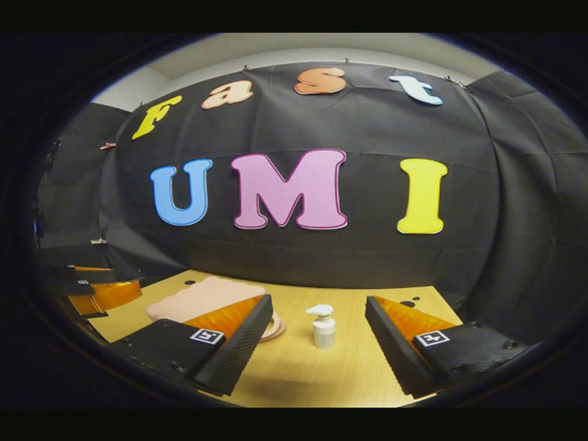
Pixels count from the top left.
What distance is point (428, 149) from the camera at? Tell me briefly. The camera sees point (428, 149) at a depth of 49.0 centimeters.
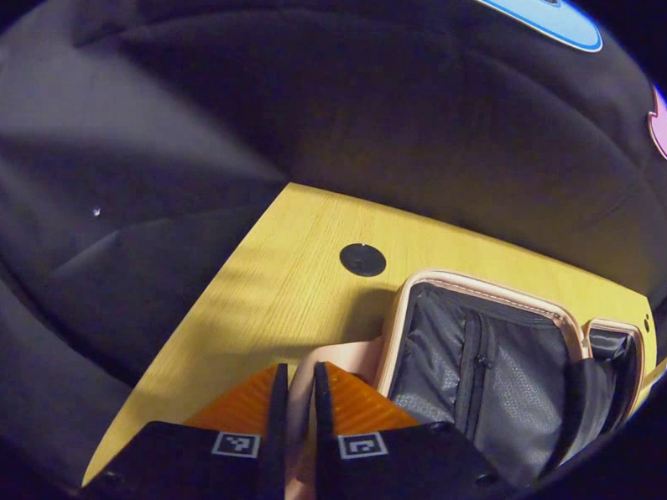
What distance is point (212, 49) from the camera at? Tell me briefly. The camera sees point (212, 49) at a depth of 18.3 centimeters.
